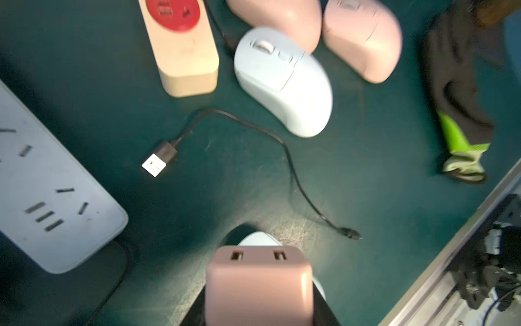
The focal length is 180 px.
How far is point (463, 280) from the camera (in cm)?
24.3
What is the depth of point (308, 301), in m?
0.068
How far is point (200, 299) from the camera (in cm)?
7.7
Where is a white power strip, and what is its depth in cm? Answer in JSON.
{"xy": [60, 215], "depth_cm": 10.4}
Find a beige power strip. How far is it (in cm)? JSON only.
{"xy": [176, 19], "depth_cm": 13.1}
